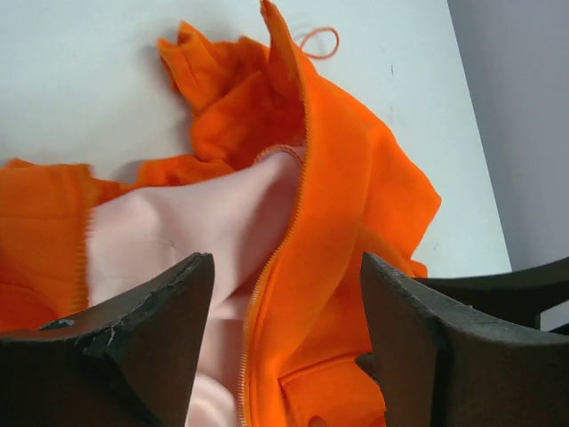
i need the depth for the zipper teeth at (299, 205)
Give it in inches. Roughly 8.7 inches from the viewpoint.
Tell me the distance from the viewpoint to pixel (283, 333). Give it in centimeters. The camera is 26.1 centimeters from pixel (283, 333).
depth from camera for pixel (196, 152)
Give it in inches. Estimated at 10.5 inches.
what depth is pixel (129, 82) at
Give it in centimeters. Pixel (129, 82) sits about 25.8 centimeters away.
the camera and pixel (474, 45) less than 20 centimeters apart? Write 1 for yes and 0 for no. 0
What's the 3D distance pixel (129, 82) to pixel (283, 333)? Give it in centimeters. Around 22.0 centimeters, point to point.
